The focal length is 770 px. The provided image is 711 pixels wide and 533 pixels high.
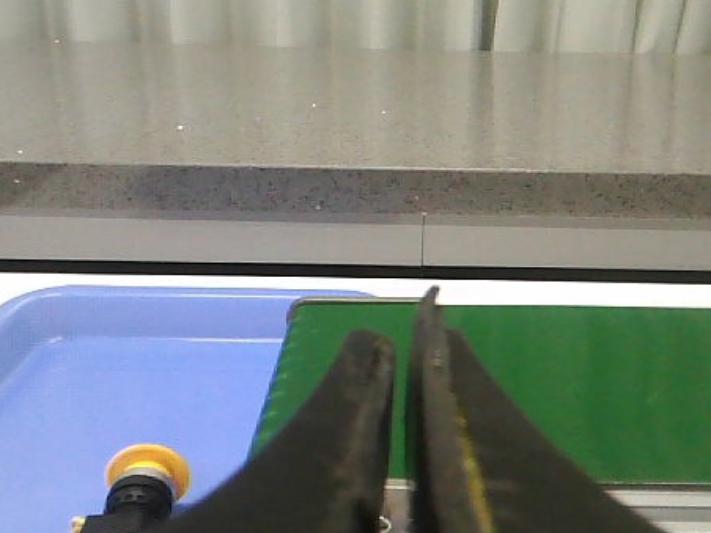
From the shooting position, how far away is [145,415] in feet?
1.532

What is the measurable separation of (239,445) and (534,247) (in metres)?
0.294

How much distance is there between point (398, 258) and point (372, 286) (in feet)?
0.106

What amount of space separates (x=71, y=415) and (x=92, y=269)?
0.688ft

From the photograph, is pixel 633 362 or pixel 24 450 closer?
pixel 633 362

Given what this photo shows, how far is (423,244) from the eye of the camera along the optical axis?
2.048 ft

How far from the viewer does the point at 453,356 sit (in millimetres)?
101

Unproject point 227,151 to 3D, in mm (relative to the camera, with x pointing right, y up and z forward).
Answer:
(-104, 94, 634)

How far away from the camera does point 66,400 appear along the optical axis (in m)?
0.481

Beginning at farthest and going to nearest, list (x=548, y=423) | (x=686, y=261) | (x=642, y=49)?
1. (x=642, y=49)
2. (x=686, y=261)
3. (x=548, y=423)

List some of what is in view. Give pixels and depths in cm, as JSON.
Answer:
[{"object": "blue tray", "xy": [77, 376], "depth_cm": 50.5}, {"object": "button", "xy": [139, 489], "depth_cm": 36.9}]

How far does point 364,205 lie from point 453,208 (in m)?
0.071

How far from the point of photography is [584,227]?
1.982 ft

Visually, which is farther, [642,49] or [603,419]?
[642,49]

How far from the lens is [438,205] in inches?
23.92

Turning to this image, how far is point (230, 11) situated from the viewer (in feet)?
3.559

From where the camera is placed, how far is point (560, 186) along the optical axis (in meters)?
0.590

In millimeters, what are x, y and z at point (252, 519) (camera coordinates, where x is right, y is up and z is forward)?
(-8, -20, 64)
